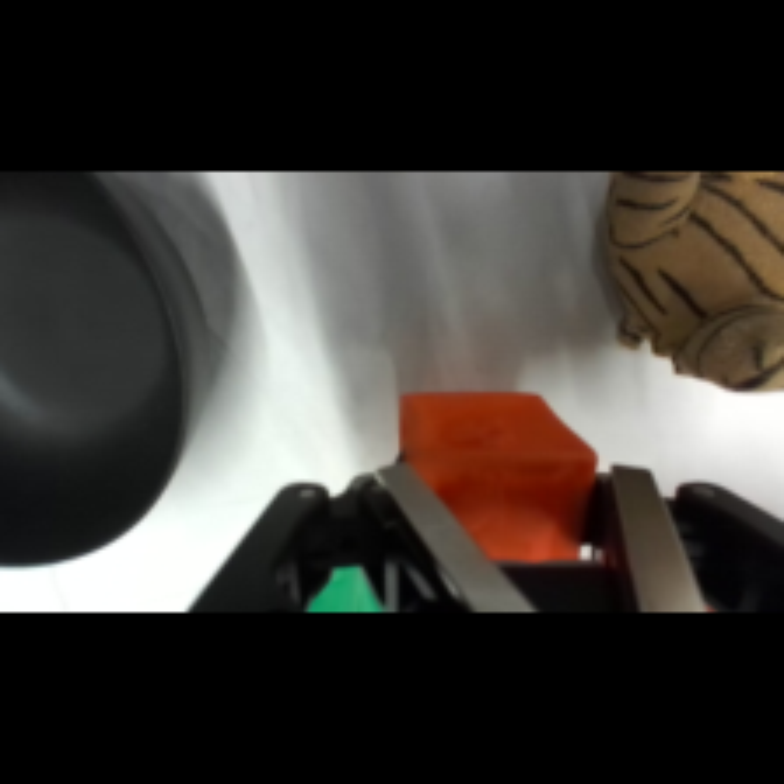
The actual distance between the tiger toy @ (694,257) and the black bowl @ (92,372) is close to twenty-six centimetres.
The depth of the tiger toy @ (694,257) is fifteen centimetres.
